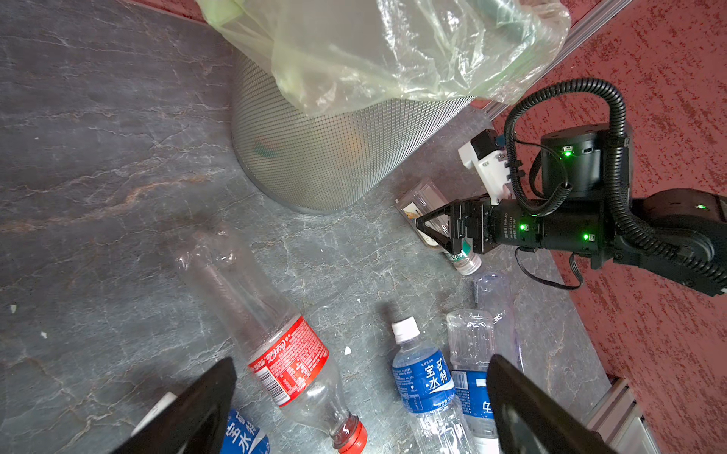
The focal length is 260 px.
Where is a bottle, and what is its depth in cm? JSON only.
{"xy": [420, 369], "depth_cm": 28.4}
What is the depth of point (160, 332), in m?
0.24
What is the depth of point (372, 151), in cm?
23.9
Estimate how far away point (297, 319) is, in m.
0.25
